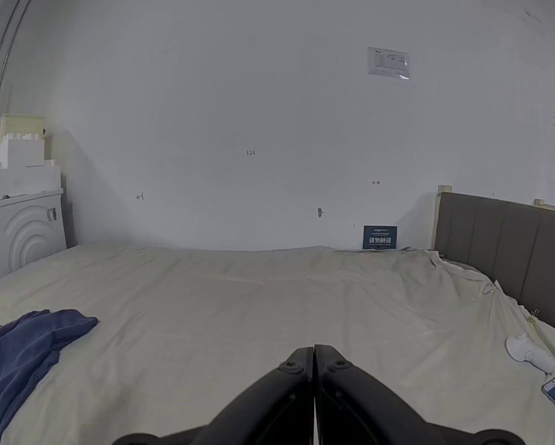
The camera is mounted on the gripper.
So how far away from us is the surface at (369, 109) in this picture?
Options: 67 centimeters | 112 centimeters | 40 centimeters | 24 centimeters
112 centimeters
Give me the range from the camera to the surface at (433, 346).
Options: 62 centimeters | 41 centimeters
41 centimeters
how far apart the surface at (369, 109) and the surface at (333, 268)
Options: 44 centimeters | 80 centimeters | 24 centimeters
80 centimeters
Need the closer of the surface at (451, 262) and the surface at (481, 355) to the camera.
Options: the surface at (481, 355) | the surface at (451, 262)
the surface at (481, 355)
